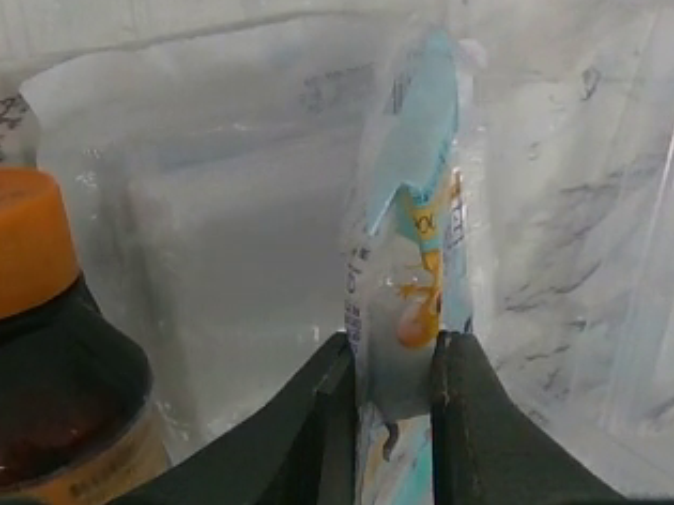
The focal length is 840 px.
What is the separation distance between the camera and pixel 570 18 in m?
0.207

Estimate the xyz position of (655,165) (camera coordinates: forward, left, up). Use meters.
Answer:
(0.239, -0.094, 0.026)

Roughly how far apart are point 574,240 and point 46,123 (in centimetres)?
14.2

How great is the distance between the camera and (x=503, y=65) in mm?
202

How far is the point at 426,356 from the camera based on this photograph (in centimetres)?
13.7

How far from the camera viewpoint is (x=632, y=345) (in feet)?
0.854

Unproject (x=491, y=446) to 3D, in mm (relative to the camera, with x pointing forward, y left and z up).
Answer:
(91, -17, -21)

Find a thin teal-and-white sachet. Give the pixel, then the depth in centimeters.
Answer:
(426, 182), 14.4 centimeters

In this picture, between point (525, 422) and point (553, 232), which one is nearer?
point (525, 422)

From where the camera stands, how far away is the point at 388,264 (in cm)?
13.8

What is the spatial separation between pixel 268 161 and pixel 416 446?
70mm

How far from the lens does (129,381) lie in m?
0.146

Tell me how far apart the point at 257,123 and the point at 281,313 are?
0.045m

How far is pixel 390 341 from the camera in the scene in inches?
5.38

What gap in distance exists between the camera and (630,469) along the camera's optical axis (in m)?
0.282

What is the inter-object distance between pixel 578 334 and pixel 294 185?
0.109 m

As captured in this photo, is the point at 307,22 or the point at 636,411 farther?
the point at 636,411

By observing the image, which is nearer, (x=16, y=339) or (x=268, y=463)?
(x=268, y=463)
